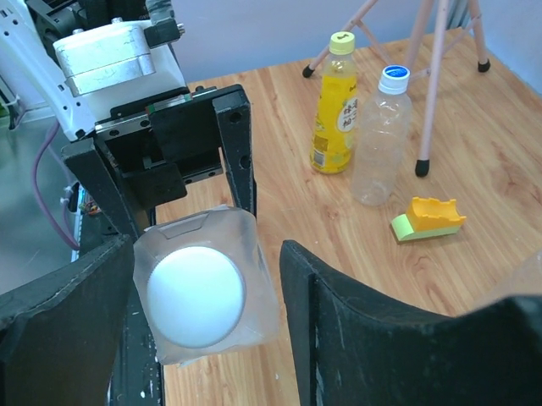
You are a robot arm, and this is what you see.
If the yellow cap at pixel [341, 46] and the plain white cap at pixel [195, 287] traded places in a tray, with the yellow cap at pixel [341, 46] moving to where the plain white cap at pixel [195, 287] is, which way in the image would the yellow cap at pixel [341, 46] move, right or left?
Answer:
left
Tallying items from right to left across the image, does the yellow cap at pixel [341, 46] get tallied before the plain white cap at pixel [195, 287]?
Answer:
yes
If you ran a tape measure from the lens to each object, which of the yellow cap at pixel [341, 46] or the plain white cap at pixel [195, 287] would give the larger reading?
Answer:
the yellow cap
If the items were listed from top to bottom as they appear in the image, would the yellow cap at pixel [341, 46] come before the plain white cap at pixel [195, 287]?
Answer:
yes
